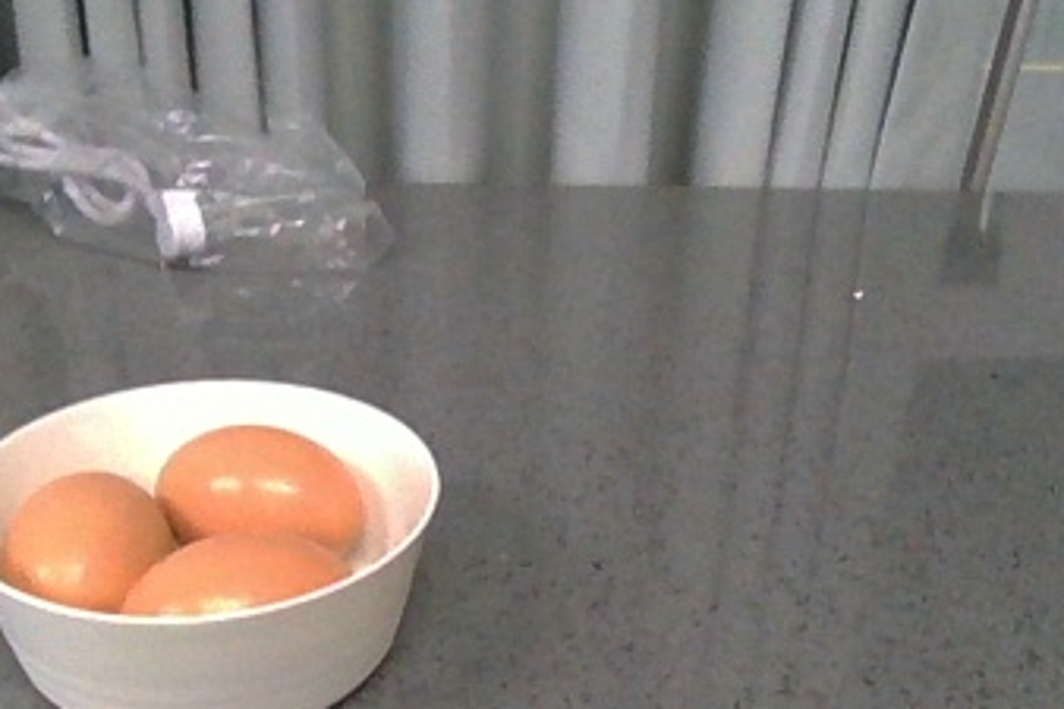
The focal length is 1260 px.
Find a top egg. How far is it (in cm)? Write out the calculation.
Location: (256, 483)
Opposite edges: (160, 476), (369, 497)
Size in pixels = sqrt((369 - 160)**2 + (497 - 476)**2) = 210 px
Physical size ~ 5.7 cm
Distance = focal length * physical size / size in pixels = 1260 * 5.7 / 210 = 34.2 cm
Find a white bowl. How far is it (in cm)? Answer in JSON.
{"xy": [196, 657], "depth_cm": 26.9}
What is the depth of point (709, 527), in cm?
39.2
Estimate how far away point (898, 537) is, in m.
0.39
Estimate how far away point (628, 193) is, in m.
0.71
